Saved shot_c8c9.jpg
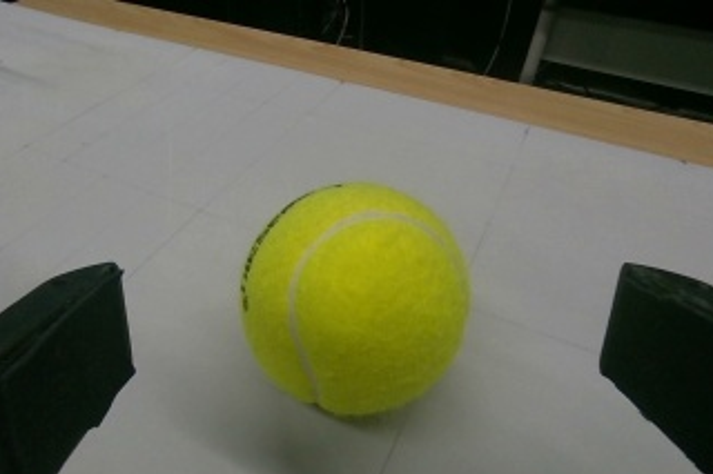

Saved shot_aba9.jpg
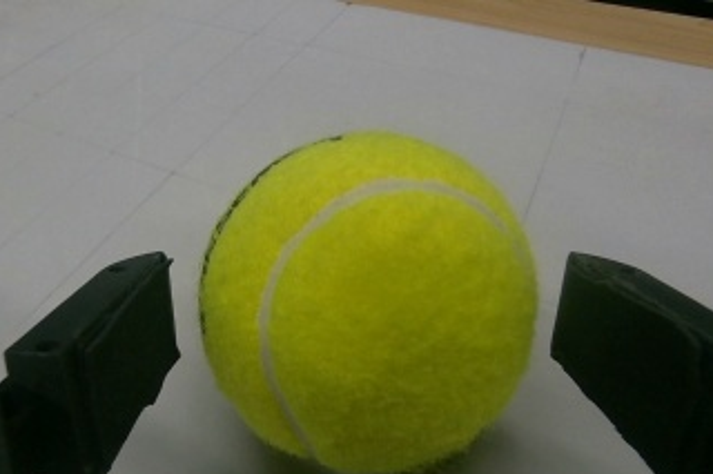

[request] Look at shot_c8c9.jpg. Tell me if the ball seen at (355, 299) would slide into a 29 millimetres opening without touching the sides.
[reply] No.
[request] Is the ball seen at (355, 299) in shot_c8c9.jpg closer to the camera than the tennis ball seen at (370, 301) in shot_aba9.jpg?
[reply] No.
